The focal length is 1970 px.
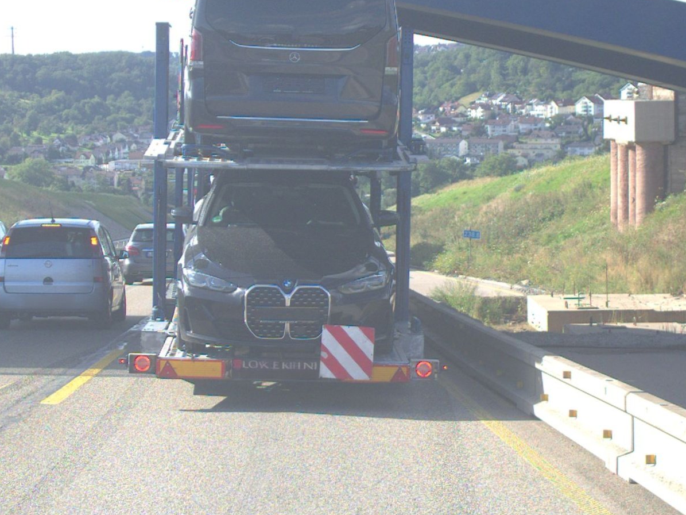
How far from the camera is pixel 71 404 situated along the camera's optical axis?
16.4m

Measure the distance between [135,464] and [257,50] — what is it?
4744mm

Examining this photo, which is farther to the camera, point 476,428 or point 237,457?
point 476,428

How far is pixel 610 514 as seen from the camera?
10.5 metres

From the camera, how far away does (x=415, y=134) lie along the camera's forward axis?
1679 cm

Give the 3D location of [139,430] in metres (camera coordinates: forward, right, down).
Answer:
(14.37, -1.49, 1.26)

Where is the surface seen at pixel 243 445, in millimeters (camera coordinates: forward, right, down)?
(13539, -688, 1282)

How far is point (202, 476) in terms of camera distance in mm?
11894

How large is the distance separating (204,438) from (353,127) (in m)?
3.36

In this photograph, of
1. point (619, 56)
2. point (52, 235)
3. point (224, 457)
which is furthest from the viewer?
point (619, 56)

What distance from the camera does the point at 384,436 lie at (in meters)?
14.2

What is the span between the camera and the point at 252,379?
1579 centimetres

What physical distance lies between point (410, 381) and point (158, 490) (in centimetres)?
496

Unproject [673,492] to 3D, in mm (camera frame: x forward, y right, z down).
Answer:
(10809, 1802, 1270)

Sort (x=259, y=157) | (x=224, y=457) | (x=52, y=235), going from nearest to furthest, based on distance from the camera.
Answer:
1. (x=224, y=457)
2. (x=259, y=157)
3. (x=52, y=235)

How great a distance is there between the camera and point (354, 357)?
1551cm

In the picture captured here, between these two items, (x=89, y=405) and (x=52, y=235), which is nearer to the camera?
(x=89, y=405)

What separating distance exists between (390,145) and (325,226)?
113 centimetres

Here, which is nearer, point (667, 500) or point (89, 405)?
point (667, 500)

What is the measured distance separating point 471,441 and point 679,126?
47.0 m

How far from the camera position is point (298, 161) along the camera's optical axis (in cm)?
1672

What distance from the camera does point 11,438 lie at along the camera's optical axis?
13.7 m

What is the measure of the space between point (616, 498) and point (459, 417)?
470cm
